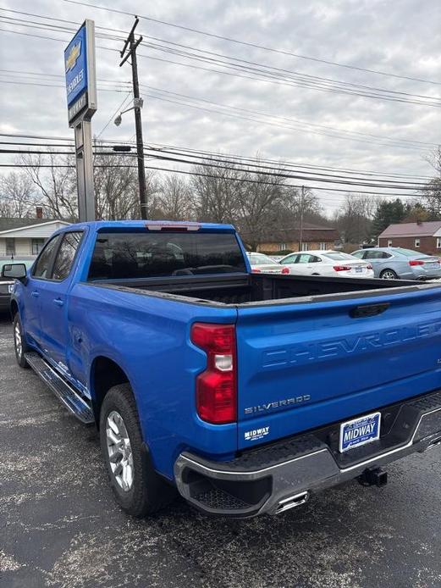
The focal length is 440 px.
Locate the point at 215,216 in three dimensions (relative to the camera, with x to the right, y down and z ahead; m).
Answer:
(-0.61, -9.34, 52.78)

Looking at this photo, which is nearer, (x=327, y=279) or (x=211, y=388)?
(x=211, y=388)

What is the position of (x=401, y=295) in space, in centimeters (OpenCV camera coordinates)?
(103, 1, 249)

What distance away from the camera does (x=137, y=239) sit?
13.4ft

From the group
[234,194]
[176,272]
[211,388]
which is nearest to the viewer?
[211,388]

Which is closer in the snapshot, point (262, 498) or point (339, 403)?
point (262, 498)

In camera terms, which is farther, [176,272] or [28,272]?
[28,272]

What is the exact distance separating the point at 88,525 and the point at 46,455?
1.16 metres

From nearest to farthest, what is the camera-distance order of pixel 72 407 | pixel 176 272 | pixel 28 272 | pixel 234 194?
pixel 72 407 < pixel 176 272 < pixel 28 272 < pixel 234 194

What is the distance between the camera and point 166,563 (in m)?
2.39

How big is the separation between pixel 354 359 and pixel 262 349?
2.07ft

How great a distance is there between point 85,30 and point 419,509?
10.3 m

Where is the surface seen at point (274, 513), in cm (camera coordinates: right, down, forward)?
(24, 99, 198)

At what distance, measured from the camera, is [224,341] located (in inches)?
75.8

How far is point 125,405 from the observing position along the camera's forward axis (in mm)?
2645

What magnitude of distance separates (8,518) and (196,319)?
2.00 m

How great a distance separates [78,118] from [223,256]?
745 centimetres

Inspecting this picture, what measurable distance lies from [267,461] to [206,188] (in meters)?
52.5

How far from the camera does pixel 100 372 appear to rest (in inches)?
124

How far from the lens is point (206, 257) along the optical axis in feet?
14.8

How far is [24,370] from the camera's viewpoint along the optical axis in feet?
20.6

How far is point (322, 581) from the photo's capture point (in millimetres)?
2244

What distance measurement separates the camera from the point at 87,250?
375 centimetres
